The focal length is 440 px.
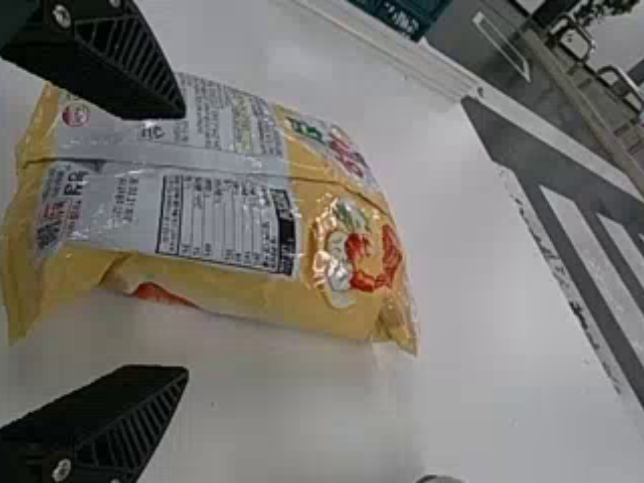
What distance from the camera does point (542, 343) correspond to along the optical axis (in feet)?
1.422

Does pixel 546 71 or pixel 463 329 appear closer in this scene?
pixel 463 329

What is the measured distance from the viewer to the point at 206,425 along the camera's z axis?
0.707ft

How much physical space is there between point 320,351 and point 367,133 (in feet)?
0.938

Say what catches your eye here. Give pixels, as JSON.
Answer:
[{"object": "yellow bag", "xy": [216, 202]}]

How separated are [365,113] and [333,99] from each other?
0.046 metres

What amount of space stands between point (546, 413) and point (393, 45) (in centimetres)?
51.7

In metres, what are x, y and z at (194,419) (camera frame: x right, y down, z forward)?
(-0.061, 0.086, 0.214)

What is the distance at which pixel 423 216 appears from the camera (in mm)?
447

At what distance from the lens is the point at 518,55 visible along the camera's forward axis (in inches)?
240.21

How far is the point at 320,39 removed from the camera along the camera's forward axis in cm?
55.8

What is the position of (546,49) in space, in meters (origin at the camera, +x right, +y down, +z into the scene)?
(3.989, -3.422, 7.488)

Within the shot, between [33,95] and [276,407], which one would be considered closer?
[276,407]

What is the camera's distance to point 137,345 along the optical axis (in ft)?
0.723

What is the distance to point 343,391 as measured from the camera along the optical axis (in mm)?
270

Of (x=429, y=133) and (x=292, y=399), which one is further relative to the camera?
(x=429, y=133)

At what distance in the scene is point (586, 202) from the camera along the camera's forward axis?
3733 millimetres

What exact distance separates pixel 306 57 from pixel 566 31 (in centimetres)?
909.6
